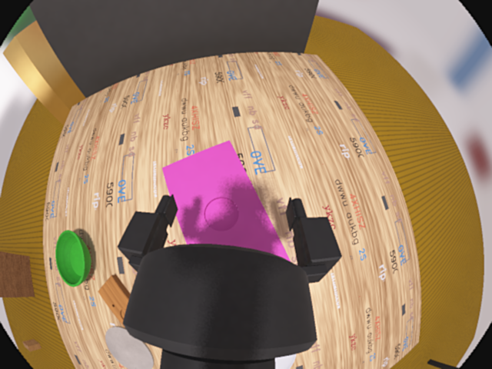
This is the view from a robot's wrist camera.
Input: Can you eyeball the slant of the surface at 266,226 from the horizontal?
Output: 0°
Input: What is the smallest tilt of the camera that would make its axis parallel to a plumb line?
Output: 20°
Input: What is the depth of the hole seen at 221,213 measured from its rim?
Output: 0.6 cm
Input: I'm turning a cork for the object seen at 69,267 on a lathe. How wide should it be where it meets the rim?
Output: 8.7 cm
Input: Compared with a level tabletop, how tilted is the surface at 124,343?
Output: 0°
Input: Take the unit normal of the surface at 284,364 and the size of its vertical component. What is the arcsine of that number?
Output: 69°
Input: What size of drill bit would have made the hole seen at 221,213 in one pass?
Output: 4.6 cm
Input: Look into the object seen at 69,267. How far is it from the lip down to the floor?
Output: 2.6 cm
